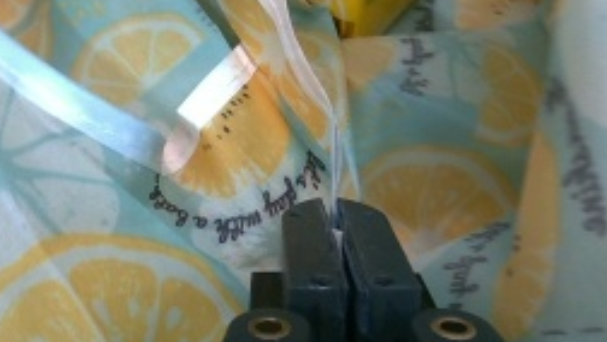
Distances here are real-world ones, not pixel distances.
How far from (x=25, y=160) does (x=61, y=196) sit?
0.011 metres

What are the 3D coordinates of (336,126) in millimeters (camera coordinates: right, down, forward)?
(7, -9, 109)

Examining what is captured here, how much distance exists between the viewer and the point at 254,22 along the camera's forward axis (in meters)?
0.116

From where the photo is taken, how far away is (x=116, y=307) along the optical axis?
0.299ft

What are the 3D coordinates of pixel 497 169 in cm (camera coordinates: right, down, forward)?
(4.3, 0.0, 11.8)

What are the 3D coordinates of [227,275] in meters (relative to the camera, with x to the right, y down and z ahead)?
(-0.014, 0.020, 0.098)

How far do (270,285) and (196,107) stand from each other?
0.043 metres

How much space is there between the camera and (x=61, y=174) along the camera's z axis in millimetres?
99

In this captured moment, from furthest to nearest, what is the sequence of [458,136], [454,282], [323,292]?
[458,136]
[454,282]
[323,292]

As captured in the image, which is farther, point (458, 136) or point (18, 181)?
point (458, 136)

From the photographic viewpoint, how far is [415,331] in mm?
69

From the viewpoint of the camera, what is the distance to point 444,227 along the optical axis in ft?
0.370

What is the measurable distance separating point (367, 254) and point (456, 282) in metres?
0.024

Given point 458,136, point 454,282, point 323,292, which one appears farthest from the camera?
point 458,136

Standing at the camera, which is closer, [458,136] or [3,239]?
[3,239]

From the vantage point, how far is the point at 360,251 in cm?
8.3

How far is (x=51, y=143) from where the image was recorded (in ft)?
0.335

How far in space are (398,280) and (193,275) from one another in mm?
40

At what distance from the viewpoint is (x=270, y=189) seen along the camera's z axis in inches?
4.12

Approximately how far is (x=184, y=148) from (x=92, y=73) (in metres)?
0.028

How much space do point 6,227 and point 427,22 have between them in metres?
0.123

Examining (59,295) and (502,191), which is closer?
(59,295)

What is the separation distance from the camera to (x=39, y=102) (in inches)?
4.12
